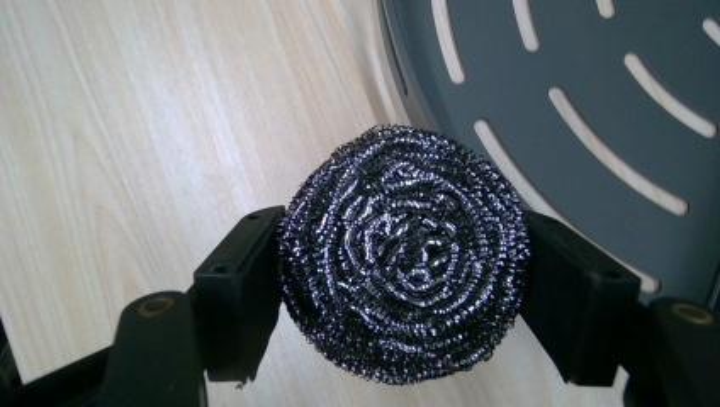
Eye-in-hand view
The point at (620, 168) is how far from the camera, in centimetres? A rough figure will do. 18
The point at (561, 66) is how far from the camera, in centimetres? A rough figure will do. 18
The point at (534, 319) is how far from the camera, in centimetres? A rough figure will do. 8
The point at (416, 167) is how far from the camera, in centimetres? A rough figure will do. 7
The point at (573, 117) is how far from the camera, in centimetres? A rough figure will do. 18
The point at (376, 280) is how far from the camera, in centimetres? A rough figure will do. 7
